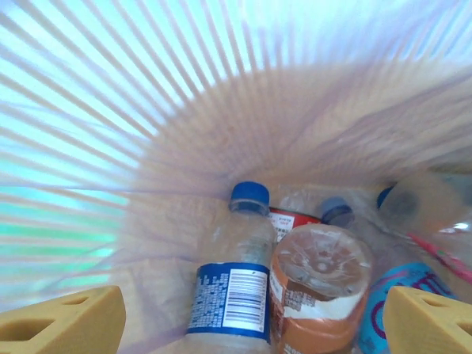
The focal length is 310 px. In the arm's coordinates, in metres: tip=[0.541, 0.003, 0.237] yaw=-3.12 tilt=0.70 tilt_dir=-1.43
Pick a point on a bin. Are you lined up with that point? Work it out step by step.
Bin: at (224, 74)
Spot straight below the gripper: (270, 282)
Gap right in the image ≈ -0.015 m
Gap up in the image ≈ 0.091 m
Image right, in the arm's axes = (cos(yaw), sin(yaw)) = (cos(-3.12), sin(-3.12)) = (-1.000, -0.022)
Image up, in the arm's axes = (-sin(yaw), cos(yaw)) = (0.022, -1.000)
Move = gap right × image right + gap up × image up = -0.015 × (-1.000, -0.022) + 0.091 × (0.022, -1.000) = (0.017, -0.091) m
Goal = tip + move = (0.541, 0.003) + (0.017, -0.091) = (0.558, -0.088) m
Distance to move = √(0.017² + (-0.091)²) = 0.093 m
Lined up (within 0.02 m)? 0.093 ≥ 0.02, so no
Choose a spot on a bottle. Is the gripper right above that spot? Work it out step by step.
Bottle: at (226, 346)
Spot straight below the gripper: (270, 282)
Gap right in the image ≈ -0.024 m
Gap up in the image ≈ -0.033 m
Image right, in the arm's axes = (cos(yaw), sin(yaw)) = (cos(-3.12), sin(-3.12)) = (-1.000, -0.022)
Image up, in the arm's axes = (-sin(yaw), cos(yaw)) = (0.022, -1.000)
Move = gap right × image right + gap up × image up = -0.024 × (-1.000, -0.022) + (-0.033) × (0.022, -1.000) = (0.023, 0.034) m
Goal = tip + move = (0.541, 0.003) + (0.023, 0.034) = (0.564, 0.037) m
Distance to move = √(0.023² + 0.034²) = 0.041 m
Lined up (within 0.02 m)? 0.041 ≥ 0.02, so no
